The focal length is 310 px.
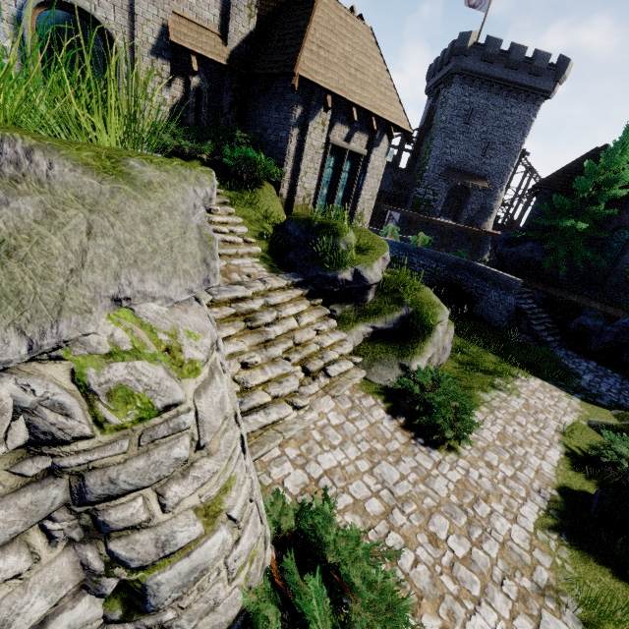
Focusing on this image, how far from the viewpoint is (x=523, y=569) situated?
15.6ft

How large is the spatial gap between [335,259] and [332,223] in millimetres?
1553

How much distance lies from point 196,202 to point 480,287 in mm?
19109

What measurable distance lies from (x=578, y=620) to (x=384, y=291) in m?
7.12

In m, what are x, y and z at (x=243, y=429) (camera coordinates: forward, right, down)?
(2.67, -0.60, 0.98)

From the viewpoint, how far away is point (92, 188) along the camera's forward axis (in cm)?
167

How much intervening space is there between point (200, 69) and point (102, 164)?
1227 centimetres

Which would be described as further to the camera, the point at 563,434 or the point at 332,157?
the point at 332,157

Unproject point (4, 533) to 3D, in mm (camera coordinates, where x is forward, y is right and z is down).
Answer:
(1367, -1348, 951)

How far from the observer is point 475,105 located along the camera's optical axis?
33406mm

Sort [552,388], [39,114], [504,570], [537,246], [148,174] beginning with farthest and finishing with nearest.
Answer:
1. [537,246]
2. [552,388]
3. [504,570]
4. [39,114]
5. [148,174]

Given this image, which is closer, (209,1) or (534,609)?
(534,609)

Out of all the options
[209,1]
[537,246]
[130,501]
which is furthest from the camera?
[537,246]

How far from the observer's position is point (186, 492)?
197 cm

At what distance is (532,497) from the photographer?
624 cm

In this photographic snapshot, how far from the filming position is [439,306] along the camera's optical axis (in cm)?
948

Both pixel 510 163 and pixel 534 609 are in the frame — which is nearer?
pixel 534 609

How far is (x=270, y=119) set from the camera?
11594mm

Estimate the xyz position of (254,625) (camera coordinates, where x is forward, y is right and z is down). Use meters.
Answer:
(2.67, -0.51, 2.64)

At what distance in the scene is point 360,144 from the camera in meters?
13.4

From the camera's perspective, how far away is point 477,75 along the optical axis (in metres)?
32.0

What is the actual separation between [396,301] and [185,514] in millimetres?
7963

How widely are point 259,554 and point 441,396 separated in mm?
5687
